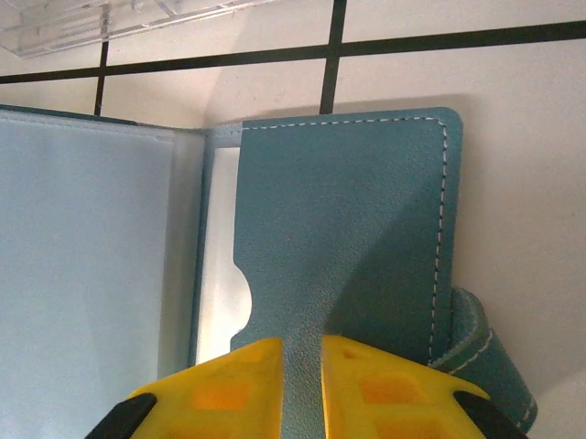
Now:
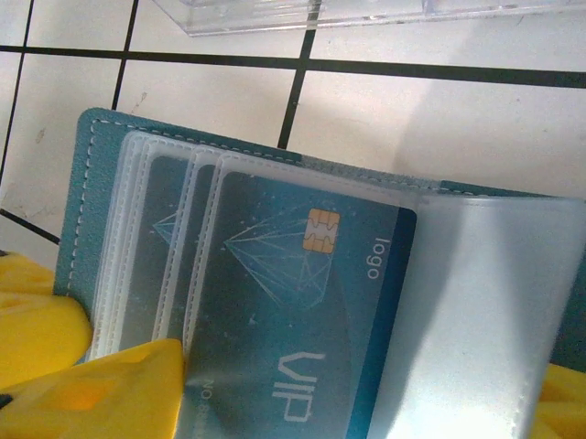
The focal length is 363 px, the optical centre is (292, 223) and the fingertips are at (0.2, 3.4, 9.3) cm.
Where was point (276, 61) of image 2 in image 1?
[83, 72]
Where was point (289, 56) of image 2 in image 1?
[93, 66]
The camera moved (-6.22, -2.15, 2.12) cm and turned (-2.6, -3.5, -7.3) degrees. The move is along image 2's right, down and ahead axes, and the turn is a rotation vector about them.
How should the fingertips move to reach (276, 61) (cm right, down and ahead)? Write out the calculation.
In image 1: (83, 72)
Lens distortion: small
Corrected for the turn = (83, 72) rotated by (2.6, 3.5, 7.3) degrees = (129, 33)
Shift in x = 129 - 276 = -147 px
Pixels from centre = 129 - 292 = -163 px
Depth = (focal length × move right - pixels from centre × move ahead) / shift = (363 × (-6.22) - (-163) × 2.12) / (-147) = (-2257.86 - (-345.56)) / (-147) = -1912.3 / (-147) = 13.0 cm
Right of the camera = (x - centre x) × depth / focal length = (276 - 292) × 13.0 / 363 = -0.6 cm
Down from the camera = (y - centre y) × depth / focal length = (61 - 223) × 13.0 / 363 = -5.8 cm
From the fingertips = (right, down, depth) - fingertips = (-0.6, -5.8, 13.0) - (0.2, 3.4, 9.3) = (-0.8, -9.2, 3.7) cm
Between the fingers? no
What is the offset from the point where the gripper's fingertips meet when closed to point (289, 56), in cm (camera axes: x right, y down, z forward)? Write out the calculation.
In image 1: (93, 66)
Lens distortion: small
Corrected for the turn = (93, 66) rotated by (2.6, 3.5, 7.3) degrees = (139, 28)
Shift in x = 139 - 289 = -150 px
Pixels from centre = 139 - 292 = -153 px
Depth = (focal length × move right - pixels from centre × move ahead) / shift = (363 × (-6.22) - (-153) × 2.12) / (-150) = (-2257.86 - (-324.36)) / (-150) = -1933.5 / (-150) = 12.9 cm
Right of the camera = (x - centre x) × depth / focal length = (289 - 292) × 12.9 / 363 = -0.1 cm
Down from the camera = (y - centre y) × depth / focal length = (56 - 223) × 12.9 / 363 = -5.9 cm
From the fingertips = (right, down, depth) - fingertips = (-0.1, -5.9, 12.9) - (0.2, 3.4, 9.3) = (-0.3, -9.3, 3.6) cm
Between the fingers? no
